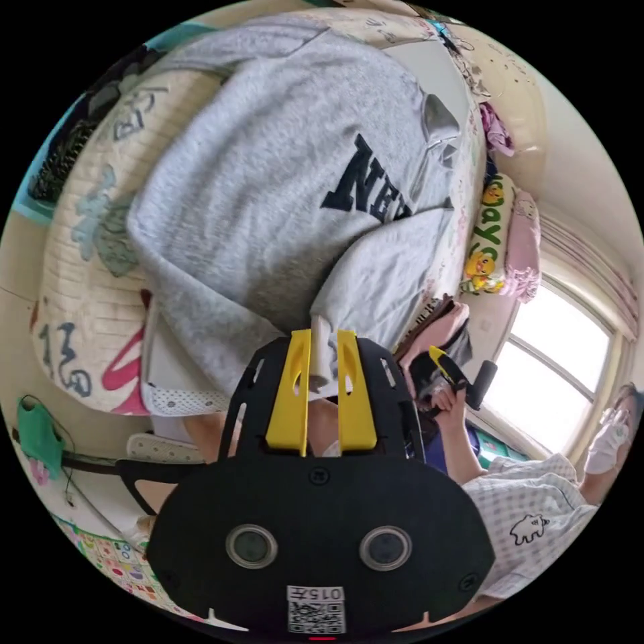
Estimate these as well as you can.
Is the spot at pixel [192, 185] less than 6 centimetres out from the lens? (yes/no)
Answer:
No.
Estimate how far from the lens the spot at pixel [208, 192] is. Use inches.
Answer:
4.5 inches from the camera.
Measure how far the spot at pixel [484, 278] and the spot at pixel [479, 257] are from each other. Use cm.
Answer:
Around 16.2 centimetres.
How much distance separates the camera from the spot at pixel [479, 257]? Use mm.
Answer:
About 997 millimetres from the camera.
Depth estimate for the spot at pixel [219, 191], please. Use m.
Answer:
Maybe 0.121 metres.
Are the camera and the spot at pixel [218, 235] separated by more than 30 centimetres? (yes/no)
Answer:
No.
